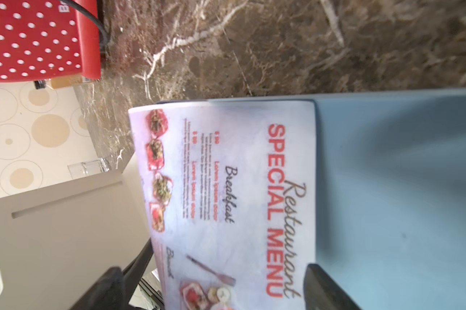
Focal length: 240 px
Project the fingertip-to-menu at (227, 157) vector onto the approach axis: how long is it?
[A] 0.029 metres
[B] 0.049 metres
Answer: B
In the left-right direction, how far is the menu from the fingers?
Answer: right by 0.007 metres
How big a vertical shift, in the tool frame, aims the gripper at the menu?
[A] down by 0.023 metres
[B] up by 0.023 metres
Answer: B
